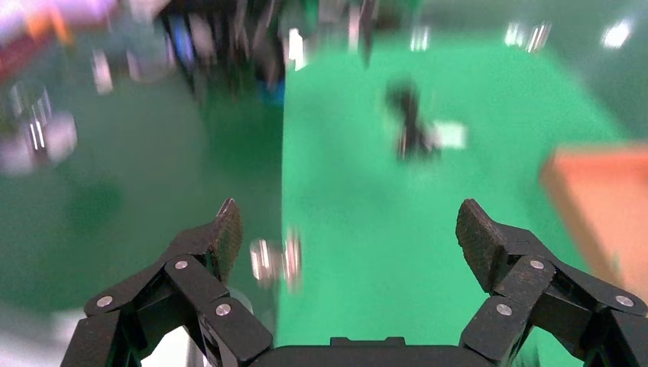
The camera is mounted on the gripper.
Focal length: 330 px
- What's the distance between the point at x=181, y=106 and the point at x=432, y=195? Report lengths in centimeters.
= 178.7
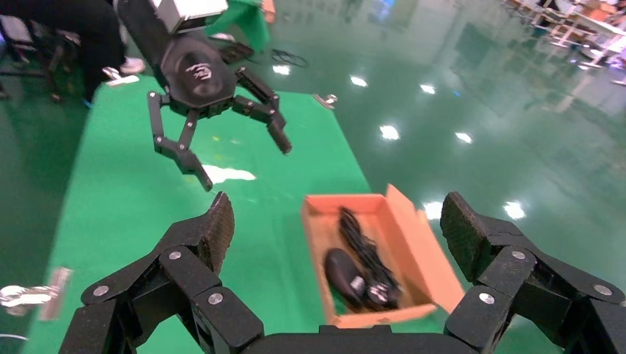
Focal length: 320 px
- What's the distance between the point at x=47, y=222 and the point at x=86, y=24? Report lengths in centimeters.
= 85.6
